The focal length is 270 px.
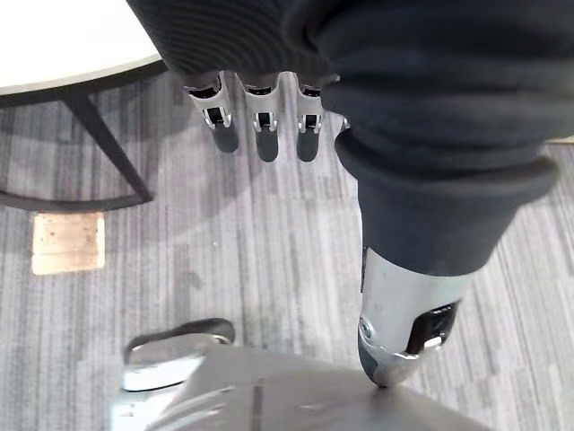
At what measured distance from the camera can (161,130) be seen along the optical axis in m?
0.600

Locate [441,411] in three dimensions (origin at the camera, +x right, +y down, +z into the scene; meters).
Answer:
(0.075, 0.095, 0.138)

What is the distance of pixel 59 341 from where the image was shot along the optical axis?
488 mm

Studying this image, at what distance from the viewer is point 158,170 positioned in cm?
58.3

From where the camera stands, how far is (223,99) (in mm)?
138

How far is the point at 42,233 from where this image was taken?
511mm

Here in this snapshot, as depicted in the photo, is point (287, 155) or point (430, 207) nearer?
point (430, 207)

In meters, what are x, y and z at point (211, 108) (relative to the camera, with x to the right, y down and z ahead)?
(-0.043, -0.059, 0.139)

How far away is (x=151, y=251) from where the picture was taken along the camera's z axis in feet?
1.808

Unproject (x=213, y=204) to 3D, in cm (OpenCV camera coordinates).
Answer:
(-17.9, -4.3, 60.2)

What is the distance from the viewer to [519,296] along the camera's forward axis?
0.721 meters

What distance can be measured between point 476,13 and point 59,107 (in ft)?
2.462

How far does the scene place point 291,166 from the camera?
67.1 centimetres

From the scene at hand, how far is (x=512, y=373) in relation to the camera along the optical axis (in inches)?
26.32

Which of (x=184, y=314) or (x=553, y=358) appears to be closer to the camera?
(x=184, y=314)

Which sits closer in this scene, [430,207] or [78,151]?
[430,207]

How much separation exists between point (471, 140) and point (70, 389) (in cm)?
68.2

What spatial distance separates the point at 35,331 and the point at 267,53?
2.148 ft

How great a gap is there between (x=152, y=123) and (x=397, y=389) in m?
0.659

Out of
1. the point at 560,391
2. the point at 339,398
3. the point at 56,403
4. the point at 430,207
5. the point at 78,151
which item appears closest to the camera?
the point at 430,207

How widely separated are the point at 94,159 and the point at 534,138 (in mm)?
688

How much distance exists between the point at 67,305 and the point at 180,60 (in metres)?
0.600

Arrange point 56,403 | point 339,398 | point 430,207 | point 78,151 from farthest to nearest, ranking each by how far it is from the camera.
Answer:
point 78,151 > point 56,403 > point 339,398 > point 430,207
